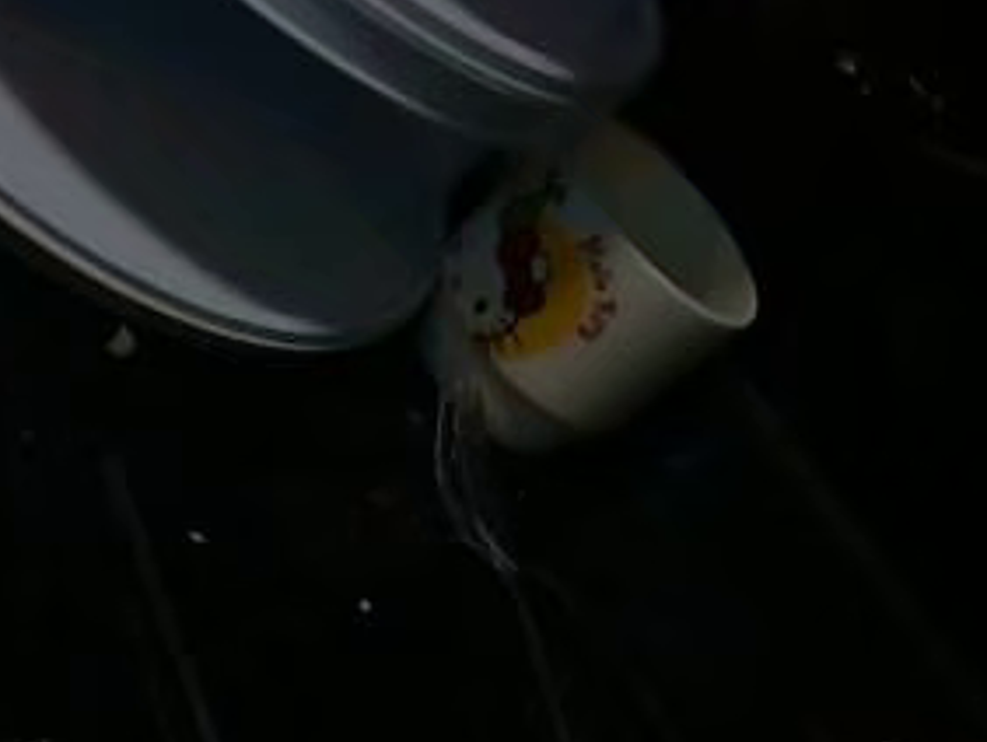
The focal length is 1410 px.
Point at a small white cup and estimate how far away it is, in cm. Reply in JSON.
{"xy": [596, 281], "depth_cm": 38.0}
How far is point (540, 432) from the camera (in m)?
0.413
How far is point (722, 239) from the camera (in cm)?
40.5
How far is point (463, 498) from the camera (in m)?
0.391
